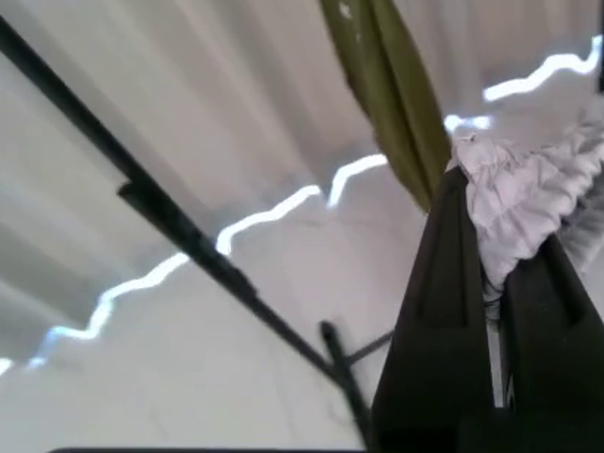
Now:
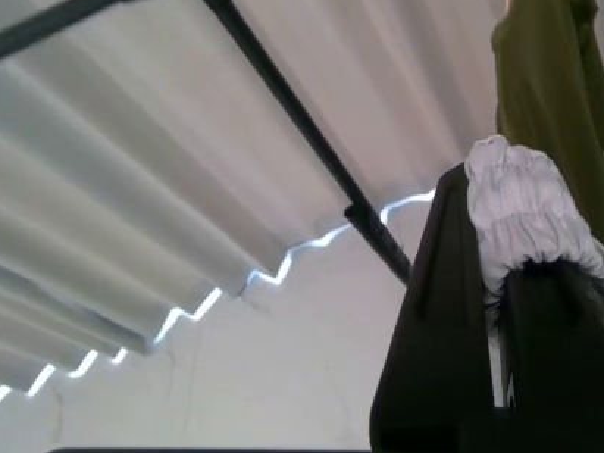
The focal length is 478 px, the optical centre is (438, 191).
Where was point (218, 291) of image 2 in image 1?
[2, 361]
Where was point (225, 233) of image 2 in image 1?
[7, 280]
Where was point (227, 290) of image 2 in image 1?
[14, 358]
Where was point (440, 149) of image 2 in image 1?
[281, 159]
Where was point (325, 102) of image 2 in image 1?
[133, 108]
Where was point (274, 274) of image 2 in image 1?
[84, 326]
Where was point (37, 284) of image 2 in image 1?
out of view
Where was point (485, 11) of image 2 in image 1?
[313, 4]
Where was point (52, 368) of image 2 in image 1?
out of view
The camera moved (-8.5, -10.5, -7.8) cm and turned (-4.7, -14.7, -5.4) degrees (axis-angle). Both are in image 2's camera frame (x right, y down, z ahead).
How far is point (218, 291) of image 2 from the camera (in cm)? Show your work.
In image 1: (2, 361)
Lens distortion: too large to triangulate
Depth by eye ≈ 169.7 cm
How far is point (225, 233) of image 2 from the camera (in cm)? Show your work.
In image 1: (7, 280)
Lens distortion: too large to triangulate
Depth by eye ≈ 153.6 cm
